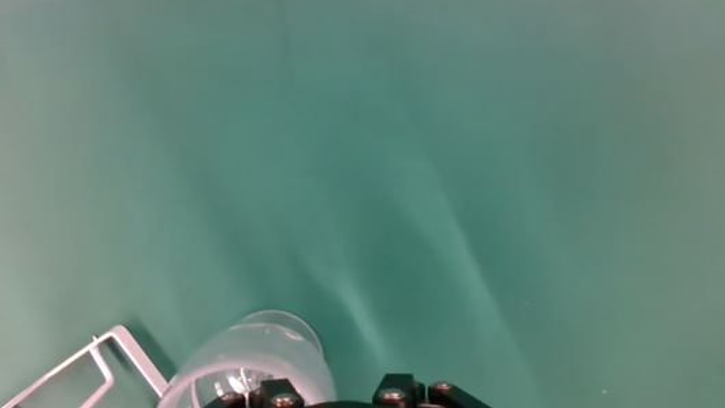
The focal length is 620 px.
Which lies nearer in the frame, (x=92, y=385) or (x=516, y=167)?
(x=516, y=167)

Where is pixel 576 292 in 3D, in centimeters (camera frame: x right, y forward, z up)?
(13.1, 38.2, -5.4)

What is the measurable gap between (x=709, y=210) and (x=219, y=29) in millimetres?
307

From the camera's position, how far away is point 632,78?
360mm

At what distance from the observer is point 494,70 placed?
363mm

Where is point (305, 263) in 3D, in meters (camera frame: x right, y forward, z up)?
(-0.036, 0.387, -0.038)

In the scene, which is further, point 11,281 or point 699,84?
point 11,281

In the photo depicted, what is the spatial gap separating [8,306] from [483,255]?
0.309 meters

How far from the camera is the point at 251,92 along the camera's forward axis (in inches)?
14.62

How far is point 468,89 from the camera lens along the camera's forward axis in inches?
14.39

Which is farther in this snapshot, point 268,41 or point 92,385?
point 92,385

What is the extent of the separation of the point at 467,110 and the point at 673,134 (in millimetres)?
119

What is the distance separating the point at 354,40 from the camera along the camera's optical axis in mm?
364

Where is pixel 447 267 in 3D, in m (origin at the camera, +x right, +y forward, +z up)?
(0.053, 0.383, -0.039)

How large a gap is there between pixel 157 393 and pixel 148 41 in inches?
8.75

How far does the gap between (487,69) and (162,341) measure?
0.266 m

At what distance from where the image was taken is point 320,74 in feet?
1.207

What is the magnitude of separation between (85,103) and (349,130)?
0.162m

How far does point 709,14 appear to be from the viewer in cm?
35.3

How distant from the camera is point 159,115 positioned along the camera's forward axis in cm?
37.6

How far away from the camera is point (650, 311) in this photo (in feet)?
1.254
